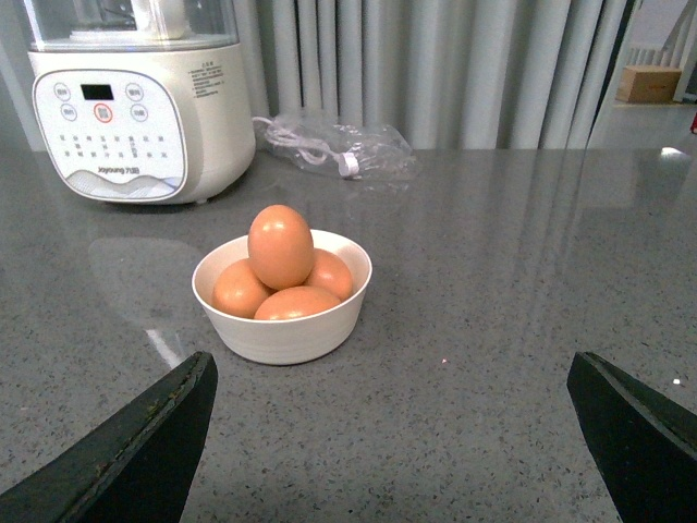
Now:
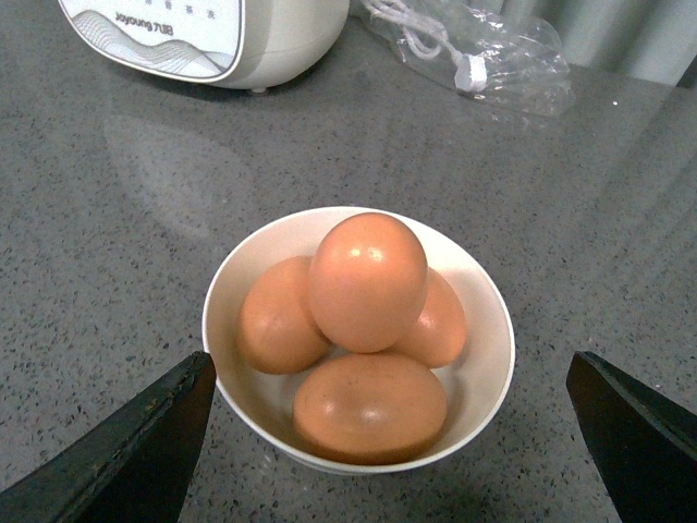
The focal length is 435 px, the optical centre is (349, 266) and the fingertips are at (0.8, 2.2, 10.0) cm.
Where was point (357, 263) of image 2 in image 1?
[269, 231]
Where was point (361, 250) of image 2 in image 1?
[269, 225]
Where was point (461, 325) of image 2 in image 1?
[348, 277]
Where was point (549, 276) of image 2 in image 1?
[413, 258]
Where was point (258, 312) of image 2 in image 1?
[224, 289]
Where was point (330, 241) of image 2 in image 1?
[252, 229]
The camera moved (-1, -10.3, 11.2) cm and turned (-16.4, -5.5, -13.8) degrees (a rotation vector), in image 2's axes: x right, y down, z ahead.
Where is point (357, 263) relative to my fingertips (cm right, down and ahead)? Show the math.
Same point in image 1: (269, 231)
Lens distortion: small
Corrected for the turn = (269, 231) rotated by (16.4, 5.5, 13.8) degrees = (334, 87)
Shift in y = 87 - 263 = -176 px
Pixels from centre = 87 - 266 = -179 px
Depth = (focal length · move down - pixels from centre · move ahead) / shift = (435 · (-10.3) - (-179) · 11.2) / (-176) = (-4480.5 - (-2004.8)) / (-176) = -2475.7 / (-176) = 14.1 cm
Right of the camera = (x - centre x) · depth / focal length = (357 - 349) · 14.1 / 435 = 0.3 cm
Down from the camera = (y - centre y) · depth / focal length = (263 - 266) · 14.1 / 435 = -0.1 cm
Offset = (right, down, depth) - fingertips = (0.3, -0.1, 14.1) - (0.8, 2.2, 10.0) = (-0.5, -2.3, 4.1) cm
Between the fingers? no
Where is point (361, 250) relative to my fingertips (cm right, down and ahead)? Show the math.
Same point in image 1: (269, 225)
Lens distortion: small
Corrected for the turn = (269, 225) rotated by (16.4, 5.5, 13.8) degrees = (335, 80)
Shift in y = 80 - 250 = -170 px
Pixels from centre = 80 - 266 = -186 px
Depth = (focal length · move down - pixels from centre · move ahead) / shift = (435 · (-10.3) - (-186) · 11.2) / (-170) = (-4480.5 - (-2083.2)) / (-170) = -2397.3 / (-170) = 14.1 cm
Right of the camera = (x - centre x) · depth / focal length = (361 - 349) · 14.1 / 435 = 0.4 cm
Down from the camera = (y - centre y) · depth / focal length = (250 - 266) · 14.1 / 435 = -0.5 cm
Offset = (right, down, depth) - fingertips = (0.4, -0.5, 14.1) - (0.8, 2.2, 10.0) = (-0.4, -2.7, 4.1) cm
Between the fingers? no
